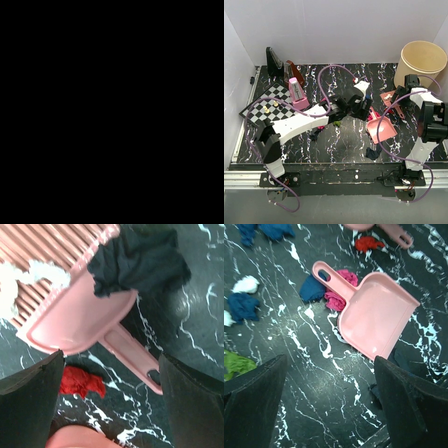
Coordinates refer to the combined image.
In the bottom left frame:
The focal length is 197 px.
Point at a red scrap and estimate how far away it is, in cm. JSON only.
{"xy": [79, 383], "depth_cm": 17.5}
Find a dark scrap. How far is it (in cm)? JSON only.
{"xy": [142, 260], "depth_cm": 11.7}
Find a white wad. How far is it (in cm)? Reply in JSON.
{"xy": [27, 280], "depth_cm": 13.4}
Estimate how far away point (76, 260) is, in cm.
13.7
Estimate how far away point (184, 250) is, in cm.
13.4
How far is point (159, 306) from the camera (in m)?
0.152
